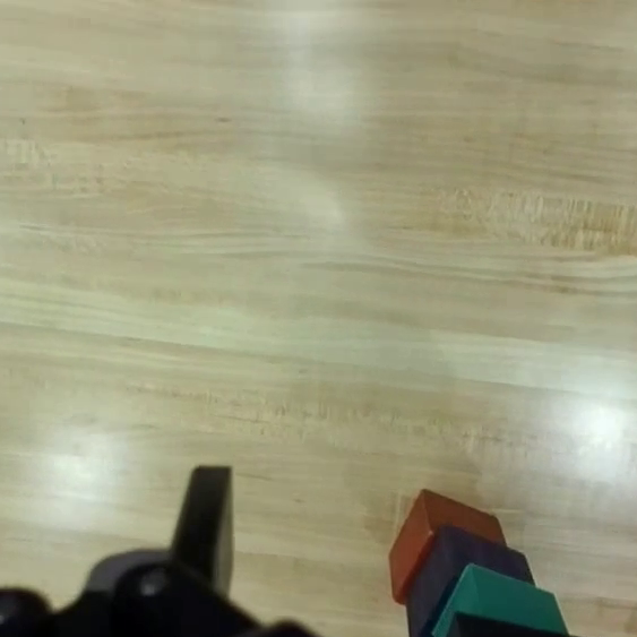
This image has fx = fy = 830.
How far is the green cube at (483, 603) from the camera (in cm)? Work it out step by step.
True size ≈ 5.2 cm
Opposite edges: (443, 610), (549, 594)
Apparent size = √((549 − 443)² + (610 − 594)²) = 107 px
Depth = focal length × true size ÷ apparent size = 830 × 5.2 ÷ 107 = 40.3 cm
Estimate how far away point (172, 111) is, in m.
0.425
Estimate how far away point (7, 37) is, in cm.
41.8
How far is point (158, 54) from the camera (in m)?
0.416
